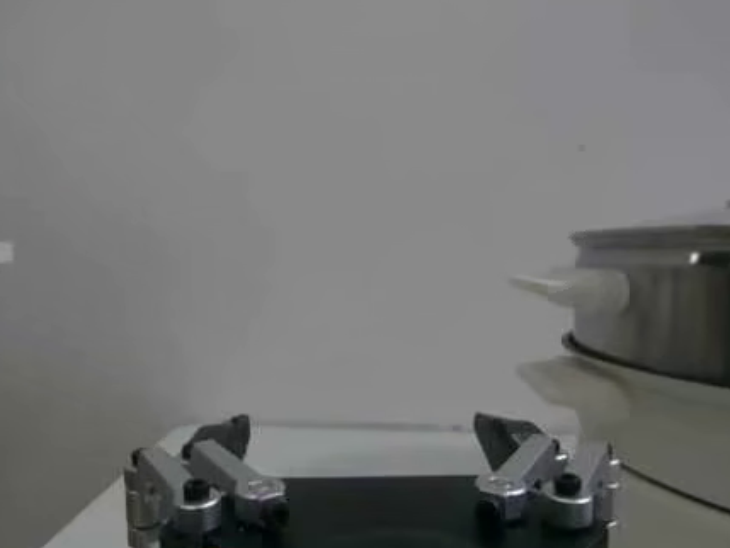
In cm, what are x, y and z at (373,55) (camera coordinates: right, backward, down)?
(0.9, -63.8, -24.4)

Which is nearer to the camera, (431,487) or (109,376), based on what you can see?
(431,487)

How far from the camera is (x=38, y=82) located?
0.64 meters

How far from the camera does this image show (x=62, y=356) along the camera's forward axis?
2.162ft

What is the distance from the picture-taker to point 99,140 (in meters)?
0.65

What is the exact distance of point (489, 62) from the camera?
637 mm

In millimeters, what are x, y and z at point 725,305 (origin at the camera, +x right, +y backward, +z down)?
(160, -258, 14)

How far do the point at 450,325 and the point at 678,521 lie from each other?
39.2 cm

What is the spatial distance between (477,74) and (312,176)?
0.21m

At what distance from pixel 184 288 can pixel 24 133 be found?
0.26 metres

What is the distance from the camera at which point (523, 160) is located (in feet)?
2.12

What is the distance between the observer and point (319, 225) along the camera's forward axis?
0.65m

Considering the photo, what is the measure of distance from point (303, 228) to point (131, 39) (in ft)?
0.96

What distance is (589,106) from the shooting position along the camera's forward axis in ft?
2.09

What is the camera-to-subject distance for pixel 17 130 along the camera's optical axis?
64.4 cm

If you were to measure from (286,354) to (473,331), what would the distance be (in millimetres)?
221

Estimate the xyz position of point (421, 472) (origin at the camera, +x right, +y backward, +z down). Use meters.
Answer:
(0.053, -0.534, 0.190)

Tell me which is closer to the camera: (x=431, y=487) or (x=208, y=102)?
(x=431, y=487)

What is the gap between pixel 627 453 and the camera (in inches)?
11.94

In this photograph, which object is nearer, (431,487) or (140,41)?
(431,487)

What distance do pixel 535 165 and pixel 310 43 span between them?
28.7cm
